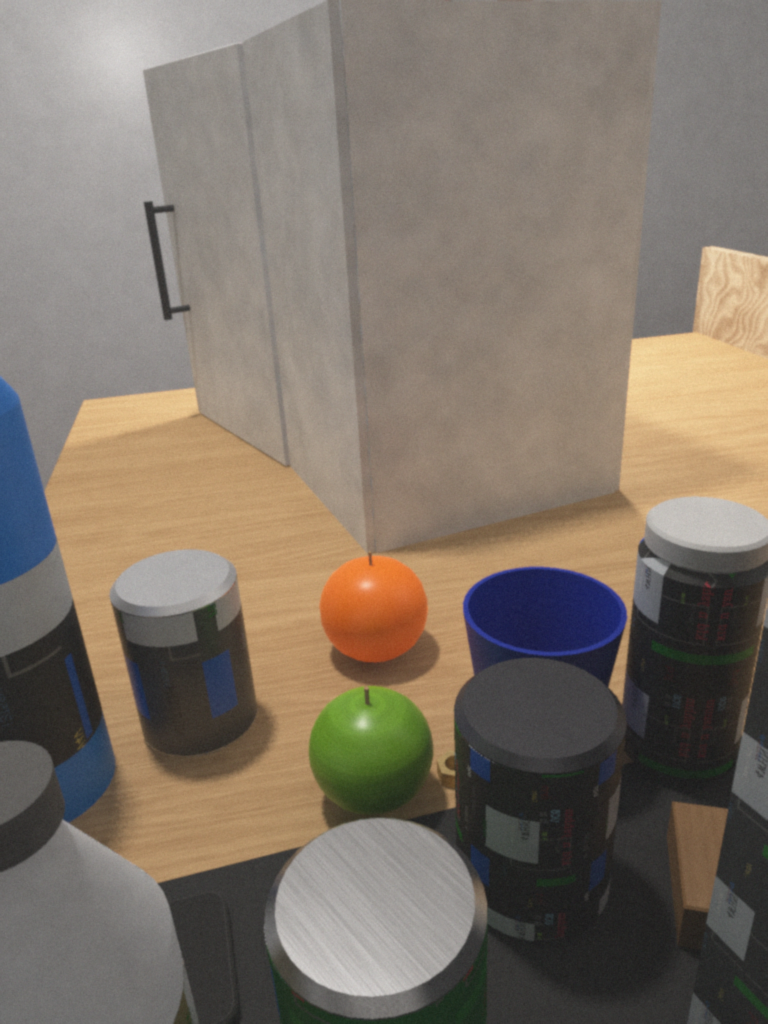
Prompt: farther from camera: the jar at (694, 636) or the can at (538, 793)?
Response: The jar lies farther out.

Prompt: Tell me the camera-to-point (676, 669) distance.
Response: 403 mm, roughly.

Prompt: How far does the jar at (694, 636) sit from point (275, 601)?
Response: Roughly 349 mm in a straight line.

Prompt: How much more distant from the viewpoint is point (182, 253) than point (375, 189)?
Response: It's 394 mm deeper.

